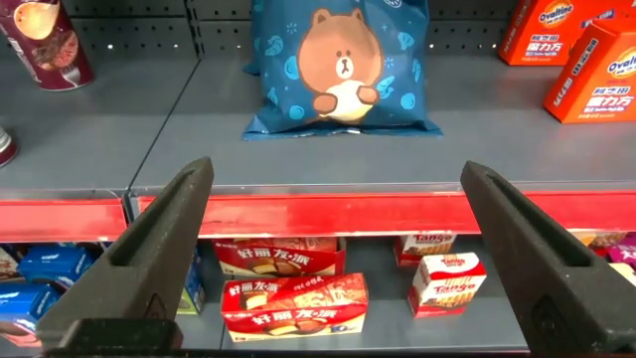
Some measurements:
| depth reading for the bear-printed blue bag near <338, 65> | 33 centimeters |
| measured depth of point <47, 140> | 34 centimeters |
| foreground pick, point <457, 137> vs point <21, 284> | point <457, 137> |
